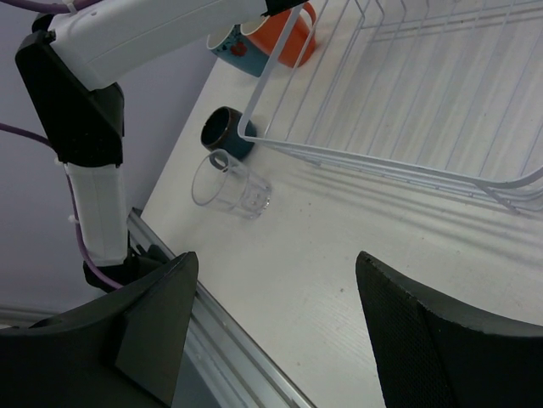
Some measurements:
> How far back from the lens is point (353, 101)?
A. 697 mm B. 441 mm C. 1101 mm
B
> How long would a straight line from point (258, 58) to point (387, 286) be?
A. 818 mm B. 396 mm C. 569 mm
C
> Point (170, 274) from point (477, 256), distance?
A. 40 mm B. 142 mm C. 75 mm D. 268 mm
D
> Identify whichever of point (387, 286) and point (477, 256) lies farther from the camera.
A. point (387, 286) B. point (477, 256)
B
